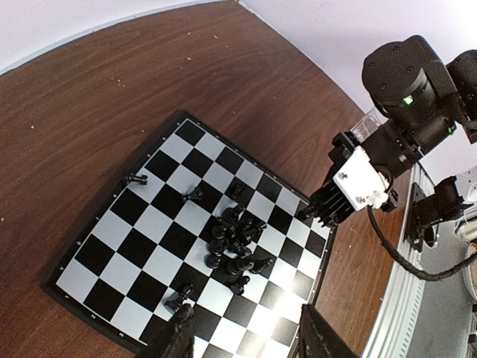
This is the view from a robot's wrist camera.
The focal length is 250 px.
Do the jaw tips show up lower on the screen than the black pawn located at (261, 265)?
yes
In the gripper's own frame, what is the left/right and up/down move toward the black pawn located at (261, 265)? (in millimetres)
right: 15 millimetres / down: 102 millimetres
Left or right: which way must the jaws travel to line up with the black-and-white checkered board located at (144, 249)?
left
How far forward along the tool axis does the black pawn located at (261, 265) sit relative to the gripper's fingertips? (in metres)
roughly 0.145 metres
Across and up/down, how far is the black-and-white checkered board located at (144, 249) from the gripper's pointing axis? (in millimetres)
left: 104 millimetres / down: 68 millimetres
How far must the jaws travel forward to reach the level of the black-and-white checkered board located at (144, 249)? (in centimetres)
roughly 12.4 centimetres
